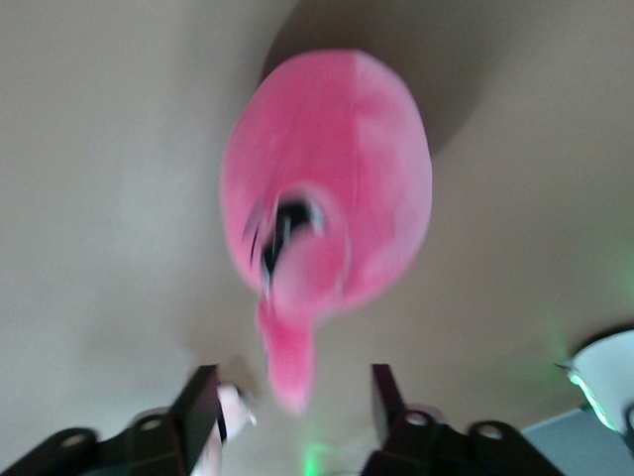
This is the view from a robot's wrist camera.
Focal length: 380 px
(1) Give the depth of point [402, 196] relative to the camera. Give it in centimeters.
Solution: 21.8
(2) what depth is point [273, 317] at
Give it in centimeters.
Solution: 19.8
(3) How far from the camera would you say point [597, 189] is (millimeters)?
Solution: 356
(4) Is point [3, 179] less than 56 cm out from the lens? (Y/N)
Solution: Y
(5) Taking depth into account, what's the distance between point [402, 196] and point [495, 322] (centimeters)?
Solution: 38.7
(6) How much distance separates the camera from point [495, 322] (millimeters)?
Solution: 523
